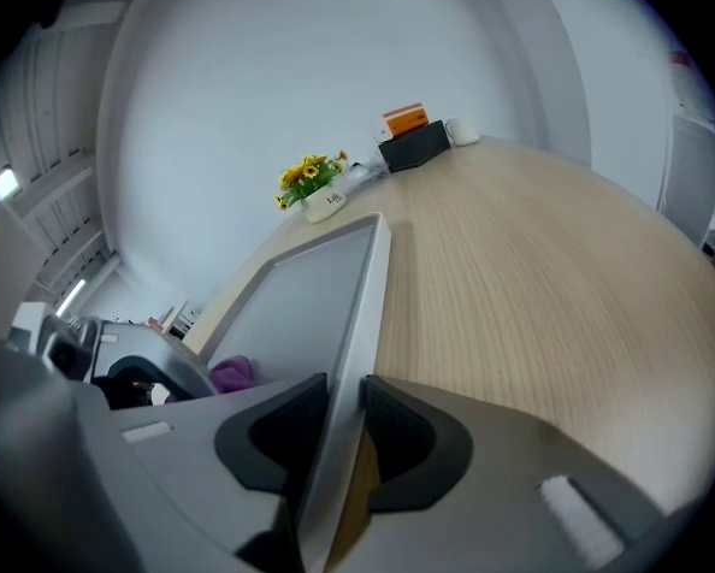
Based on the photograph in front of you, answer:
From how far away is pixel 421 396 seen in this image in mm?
73

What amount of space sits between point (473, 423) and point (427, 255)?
0.16 metres

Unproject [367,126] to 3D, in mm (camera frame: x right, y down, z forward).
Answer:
(45, -623, 578)

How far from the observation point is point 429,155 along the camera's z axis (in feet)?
1.48

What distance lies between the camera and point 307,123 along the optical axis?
0.59 m

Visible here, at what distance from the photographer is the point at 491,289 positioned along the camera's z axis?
0.12 m

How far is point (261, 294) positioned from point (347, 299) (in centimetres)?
19.4

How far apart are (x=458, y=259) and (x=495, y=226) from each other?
0.206ft

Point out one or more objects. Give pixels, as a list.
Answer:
- cloth (232, 372)

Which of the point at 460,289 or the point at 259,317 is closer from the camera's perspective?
the point at 460,289

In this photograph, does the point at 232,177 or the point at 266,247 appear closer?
the point at 266,247

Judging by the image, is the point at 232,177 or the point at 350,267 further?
the point at 232,177

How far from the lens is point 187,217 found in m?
1.00

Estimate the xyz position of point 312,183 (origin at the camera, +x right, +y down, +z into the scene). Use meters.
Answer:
(-0.117, -0.273, 0.435)

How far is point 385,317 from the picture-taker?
153 millimetres

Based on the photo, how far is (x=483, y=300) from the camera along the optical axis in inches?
4.68

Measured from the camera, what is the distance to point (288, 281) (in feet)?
0.85

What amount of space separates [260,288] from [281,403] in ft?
0.91
